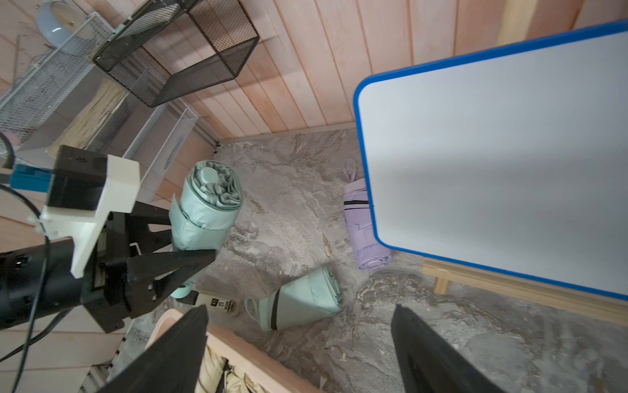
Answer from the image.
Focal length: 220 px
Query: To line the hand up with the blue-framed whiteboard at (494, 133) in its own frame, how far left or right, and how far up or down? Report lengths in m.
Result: right 0.15 m / up 0.05 m
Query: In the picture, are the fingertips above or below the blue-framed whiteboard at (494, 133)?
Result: below
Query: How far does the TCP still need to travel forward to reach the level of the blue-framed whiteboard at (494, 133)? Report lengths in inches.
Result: 5 in
